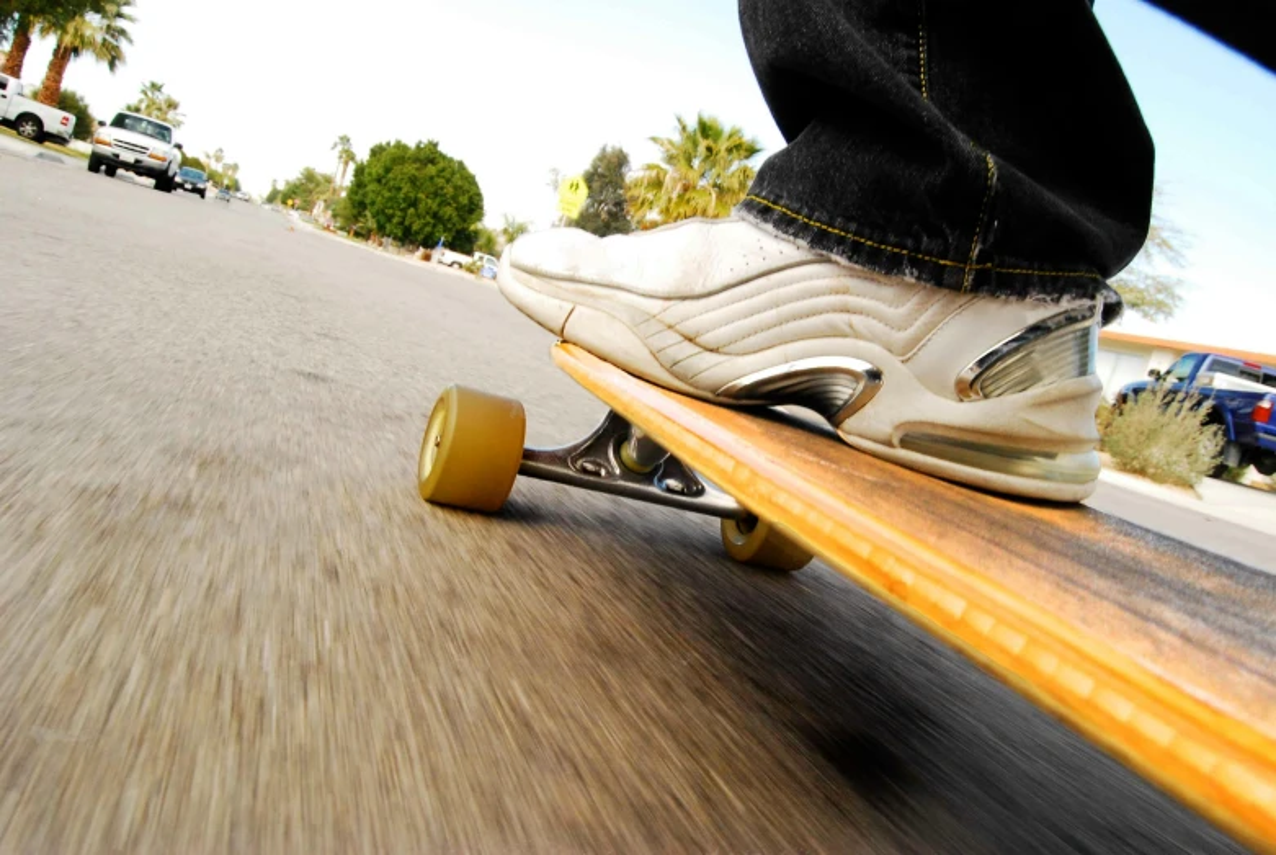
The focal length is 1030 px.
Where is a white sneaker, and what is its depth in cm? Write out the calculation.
Position in the image: (830, 347)
Endpoints: (502, 259), (1090, 420)
Span in the image = √((1090 − 502)² + (420 − 259)²) = 610 px
True span ≈ 26.1 cm
Distance from the camera = focal length × true span ÷ span in the image = 1030 × 26.1 ÷ 610 = 44.1 cm
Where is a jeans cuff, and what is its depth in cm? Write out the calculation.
Position in the image: (925, 262)
Endpoints: (736, 210), (1118, 304)
Span in the image = √((1118 − 736)² + (304 − 210)²) = 393 px
True span ≈ 16.7 cm
Distance from the camera = focal length × true span ÷ span in the image = 1030 × 16.7 ÷ 393 = 43.8 cm
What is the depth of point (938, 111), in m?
0.444
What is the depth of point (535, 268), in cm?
49.9
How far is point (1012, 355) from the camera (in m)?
0.423
